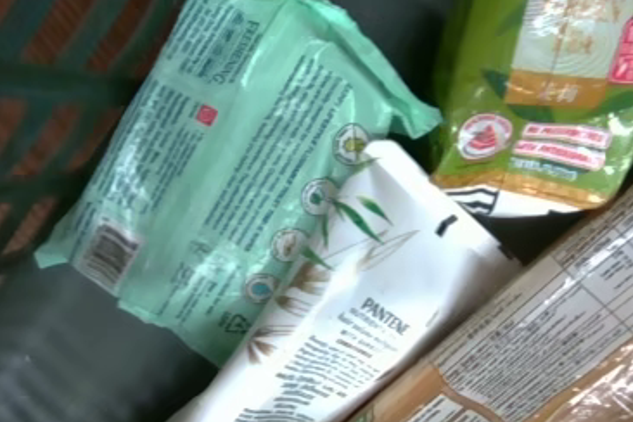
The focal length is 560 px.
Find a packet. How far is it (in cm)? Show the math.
Pixel: (272, 92)
Edge pixels: (160, 323), (339, 9)
Size in pixels = √((339 − 160)² + (323 − 9)²) = 361 px
Actual size ≈ 11.3 cm
Distance = focal length × actual size ÷ size in pixels = 560 × 11.3 ÷ 361 = 17.5 cm
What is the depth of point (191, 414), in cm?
17.7
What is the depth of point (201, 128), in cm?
16.6
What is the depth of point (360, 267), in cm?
16.1
